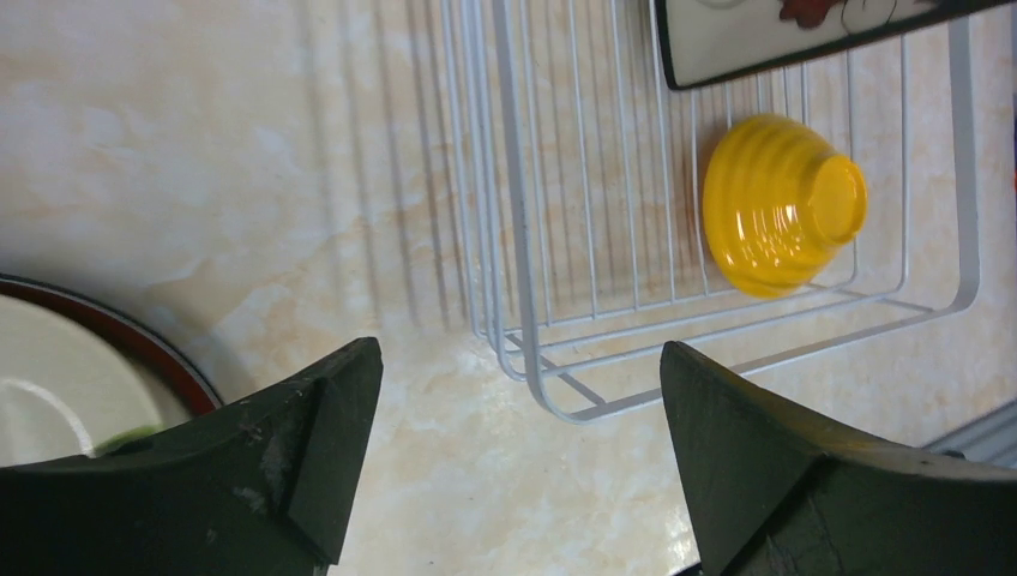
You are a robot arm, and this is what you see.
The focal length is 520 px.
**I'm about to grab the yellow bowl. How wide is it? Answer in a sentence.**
It's about 97 millimeters across.

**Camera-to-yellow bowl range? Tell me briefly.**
Estimated at 308 millimeters.

